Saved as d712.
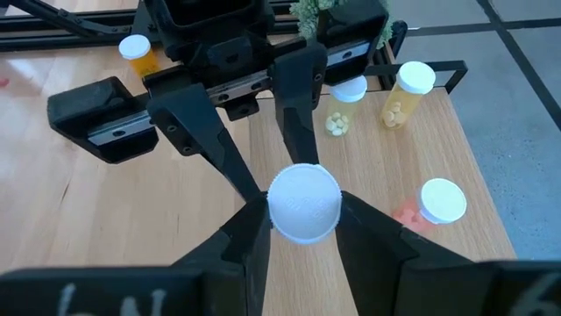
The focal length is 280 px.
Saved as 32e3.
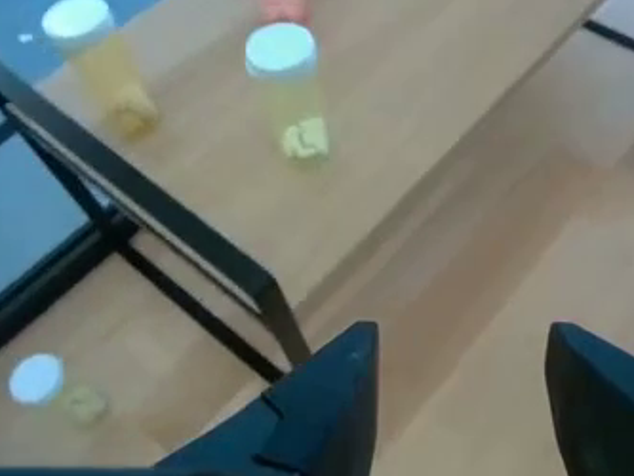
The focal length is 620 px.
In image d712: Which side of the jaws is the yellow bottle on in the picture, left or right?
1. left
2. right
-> 2
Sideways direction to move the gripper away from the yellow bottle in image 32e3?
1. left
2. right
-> 2
